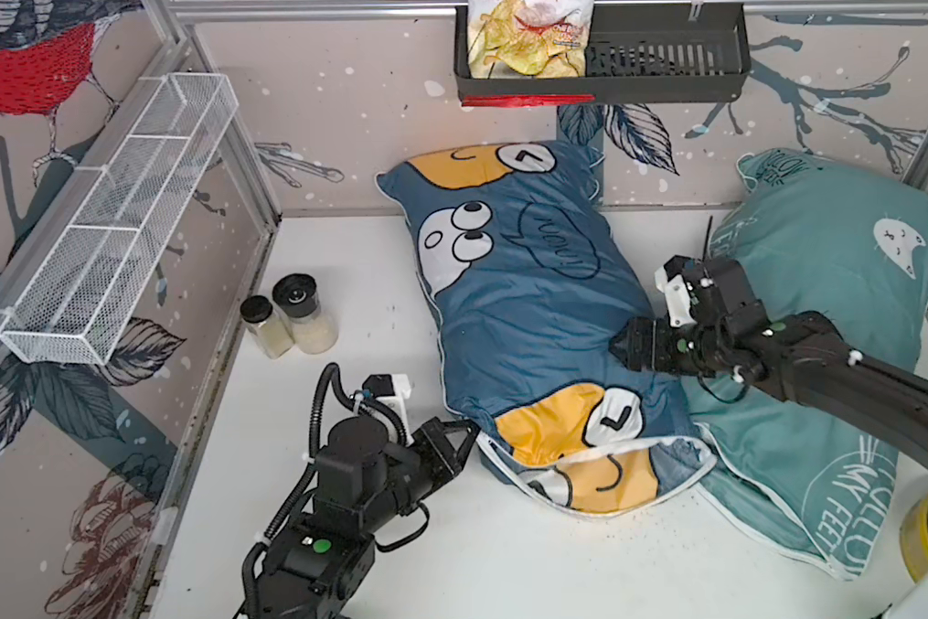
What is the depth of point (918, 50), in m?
1.037
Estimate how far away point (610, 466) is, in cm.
91.2
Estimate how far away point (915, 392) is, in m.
0.536
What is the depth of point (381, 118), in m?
1.131
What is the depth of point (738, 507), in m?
0.863
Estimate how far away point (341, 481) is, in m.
0.613
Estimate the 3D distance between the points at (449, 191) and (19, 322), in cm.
57.0
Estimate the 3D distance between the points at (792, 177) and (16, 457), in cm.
108.7
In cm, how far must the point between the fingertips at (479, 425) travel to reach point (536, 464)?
8.9
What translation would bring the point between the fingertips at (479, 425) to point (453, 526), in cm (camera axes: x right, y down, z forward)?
-4.2, 14.7, 6.0
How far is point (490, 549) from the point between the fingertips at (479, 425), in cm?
17.3
